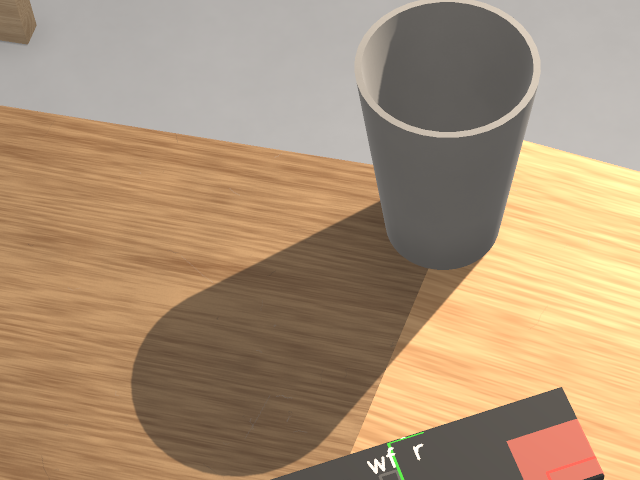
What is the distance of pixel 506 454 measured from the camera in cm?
62.9

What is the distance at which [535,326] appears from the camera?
2.333ft

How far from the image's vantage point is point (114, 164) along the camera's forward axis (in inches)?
30.59

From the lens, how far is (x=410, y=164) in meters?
0.66

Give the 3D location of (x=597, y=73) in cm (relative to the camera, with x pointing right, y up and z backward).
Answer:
(33.8, 20.3, -189.3)

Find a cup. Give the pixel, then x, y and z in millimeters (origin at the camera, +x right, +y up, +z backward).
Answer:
[445,91], at (58, 68, -714)

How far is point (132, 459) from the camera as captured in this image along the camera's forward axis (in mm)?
682

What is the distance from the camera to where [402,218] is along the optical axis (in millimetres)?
702

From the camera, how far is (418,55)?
69.5cm

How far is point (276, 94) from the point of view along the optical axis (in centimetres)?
189.7

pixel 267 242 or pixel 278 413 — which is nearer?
pixel 278 413

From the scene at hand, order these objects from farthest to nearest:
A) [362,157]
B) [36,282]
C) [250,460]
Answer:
[362,157] > [36,282] > [250,460]

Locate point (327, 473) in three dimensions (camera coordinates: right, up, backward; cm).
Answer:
(0.3, -9.5, -62.8)

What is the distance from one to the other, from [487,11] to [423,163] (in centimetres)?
7.5

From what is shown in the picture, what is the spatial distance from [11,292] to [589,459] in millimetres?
285

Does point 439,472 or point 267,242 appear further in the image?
point 267,242

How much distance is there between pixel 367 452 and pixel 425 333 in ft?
0.31

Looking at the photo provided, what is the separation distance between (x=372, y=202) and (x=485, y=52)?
10.5cm
